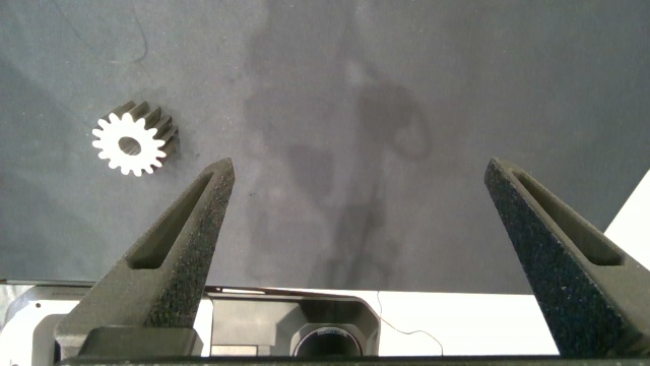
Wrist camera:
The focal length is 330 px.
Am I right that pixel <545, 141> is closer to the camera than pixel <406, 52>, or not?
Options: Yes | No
No
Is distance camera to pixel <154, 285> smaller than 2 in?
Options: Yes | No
No
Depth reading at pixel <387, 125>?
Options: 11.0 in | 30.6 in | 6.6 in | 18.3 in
11.0 in
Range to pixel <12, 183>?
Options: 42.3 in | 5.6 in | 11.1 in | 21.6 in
11.1 in
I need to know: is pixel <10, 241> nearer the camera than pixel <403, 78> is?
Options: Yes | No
No
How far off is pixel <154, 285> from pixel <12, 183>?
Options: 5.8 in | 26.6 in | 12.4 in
12.4 in
